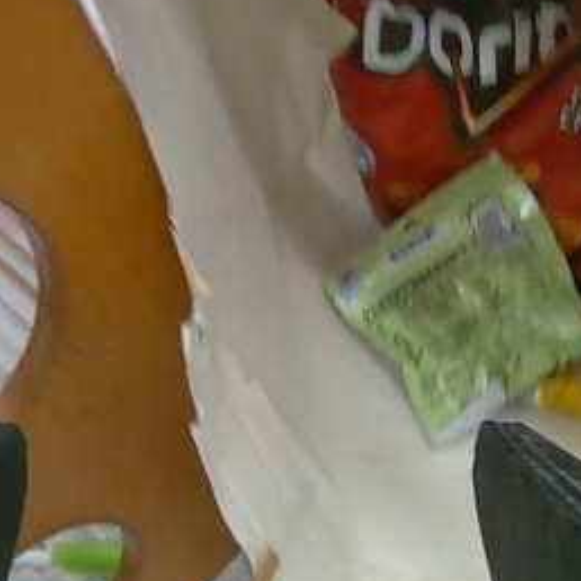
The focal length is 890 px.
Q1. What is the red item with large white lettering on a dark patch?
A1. A Doritos bag

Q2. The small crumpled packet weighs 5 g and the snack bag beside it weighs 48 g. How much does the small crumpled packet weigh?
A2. 5 g

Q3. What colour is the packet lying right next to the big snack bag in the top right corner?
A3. Green

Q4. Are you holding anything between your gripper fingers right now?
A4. No

Q5. How wide is the lime packet at (467, 291), for grasping purposes?
A5. Roughly 8.2 centimeters.

